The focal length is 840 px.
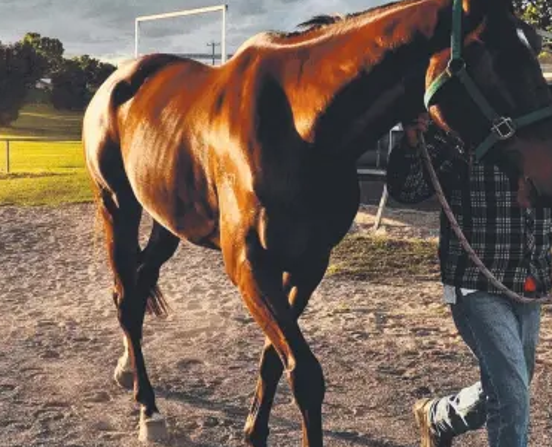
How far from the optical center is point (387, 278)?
7.61 metres

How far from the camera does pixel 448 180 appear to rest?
9.66 ft

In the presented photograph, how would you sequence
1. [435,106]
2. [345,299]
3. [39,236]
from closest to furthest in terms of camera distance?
[435,106], [345,299], [39,236]

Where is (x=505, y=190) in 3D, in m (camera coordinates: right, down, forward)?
(0.78, -0.11, 2.82)

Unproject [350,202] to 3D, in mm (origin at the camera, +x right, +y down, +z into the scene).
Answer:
(281, -79, 3165)

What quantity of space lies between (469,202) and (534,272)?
1.06ft

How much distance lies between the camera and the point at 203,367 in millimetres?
5062

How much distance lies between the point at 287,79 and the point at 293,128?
19 centimetres

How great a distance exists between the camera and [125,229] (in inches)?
181

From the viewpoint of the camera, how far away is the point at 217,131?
330 cm

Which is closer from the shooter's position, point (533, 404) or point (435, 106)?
point (435, 106)

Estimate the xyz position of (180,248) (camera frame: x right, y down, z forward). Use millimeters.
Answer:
(-1042, 276, 9297)

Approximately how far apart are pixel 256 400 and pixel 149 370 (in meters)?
1.61

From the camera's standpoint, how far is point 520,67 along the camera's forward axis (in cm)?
243

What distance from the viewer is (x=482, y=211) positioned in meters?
2.83

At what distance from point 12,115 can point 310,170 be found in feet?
113

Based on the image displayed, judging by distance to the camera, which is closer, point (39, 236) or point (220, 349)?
point (220, 349)

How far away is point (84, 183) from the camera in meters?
16.7

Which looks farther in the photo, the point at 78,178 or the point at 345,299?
the point at 78,178

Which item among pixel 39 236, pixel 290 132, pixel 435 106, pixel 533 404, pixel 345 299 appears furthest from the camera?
pixel 39 236

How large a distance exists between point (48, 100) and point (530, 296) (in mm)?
36857

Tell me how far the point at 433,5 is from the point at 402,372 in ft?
9.20

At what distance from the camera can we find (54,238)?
10.1 metres
